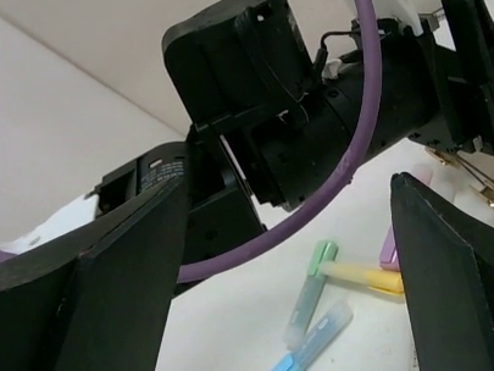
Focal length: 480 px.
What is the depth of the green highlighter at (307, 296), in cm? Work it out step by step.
True span ≈ 11.9 cm
Edges: (288, 348), (329, 240)
Span in the image = √((329 − 288)² + (348 − 240)²) = 116 px
Depth = focal length × true span / span in the image = 480 × 11.9 / 116 = 49.2 cm
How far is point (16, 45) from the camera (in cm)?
89.3
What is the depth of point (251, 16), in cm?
22.3
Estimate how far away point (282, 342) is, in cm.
51.7
